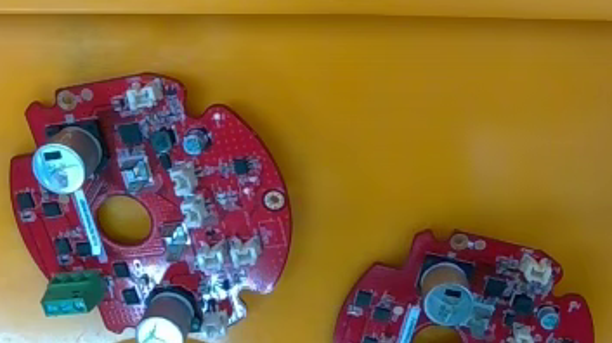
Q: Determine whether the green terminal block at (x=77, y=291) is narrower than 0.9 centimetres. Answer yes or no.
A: no
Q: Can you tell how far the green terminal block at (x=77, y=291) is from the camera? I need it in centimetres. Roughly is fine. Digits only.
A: 22
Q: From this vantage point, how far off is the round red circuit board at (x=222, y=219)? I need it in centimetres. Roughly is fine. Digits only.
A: 22
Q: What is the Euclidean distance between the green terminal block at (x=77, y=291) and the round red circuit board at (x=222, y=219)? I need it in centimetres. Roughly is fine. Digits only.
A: 5
